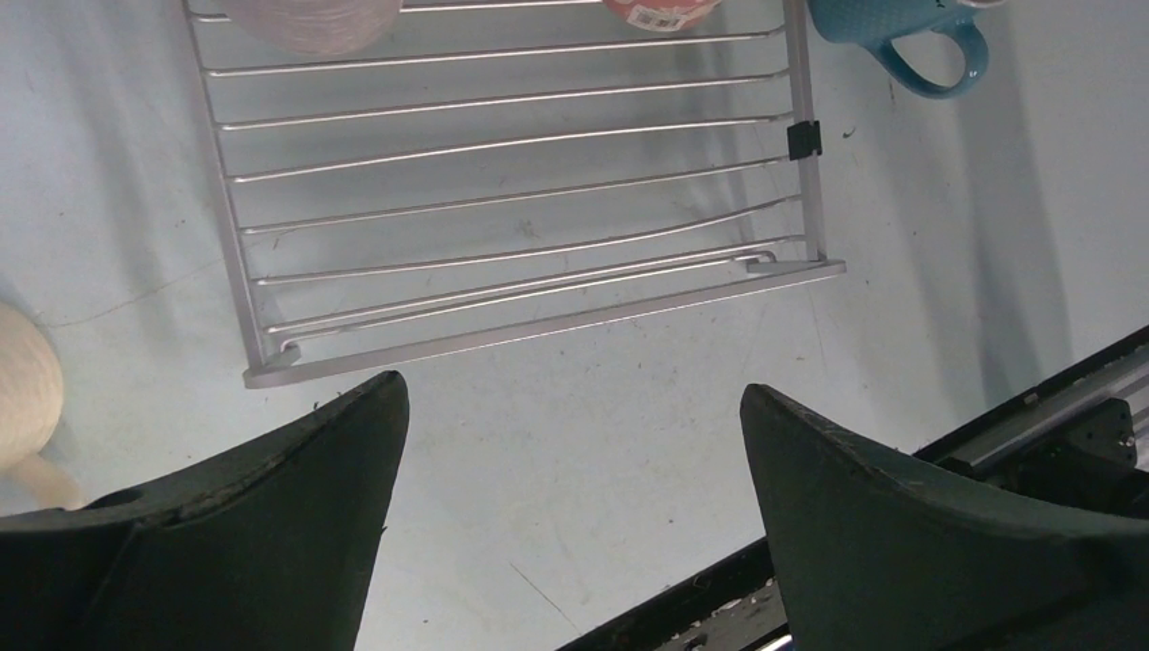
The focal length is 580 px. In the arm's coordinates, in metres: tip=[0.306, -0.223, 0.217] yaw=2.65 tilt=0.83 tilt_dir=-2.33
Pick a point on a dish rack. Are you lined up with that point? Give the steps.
Dish rack: at (572, 186)
Where the gripper would land, going straight down: (494, 339)
Offset right in the picture ≈ 0.059 m
Offset up in the picture ≈ 0.084 m
Picture right, in the arm's axes = (cos(yaw), sin(yaw)) = (cos(2.65), sin(2.65)) = (-0.882, 0.472)
Picture up, in the arm's axes = (-sin(yaw), cos(yaw)) = (-0.472, -0.882)
Move = offset right × picture right + offset up × picture up = 0.059 × (-0.882, 0.472) + 0.084 × (-0.472, -0.882) = (-0.092, -0.046) m
New position = tip + move = (0.306, -0.223) + (-0.092, -0.046) = (0.214, -0.269) m
Distance to move = √((-0.092)² + (-0.046)²) = 0.103 m
Lined up (within 0.02 m)? 0.103 ≥ 0.02, so no
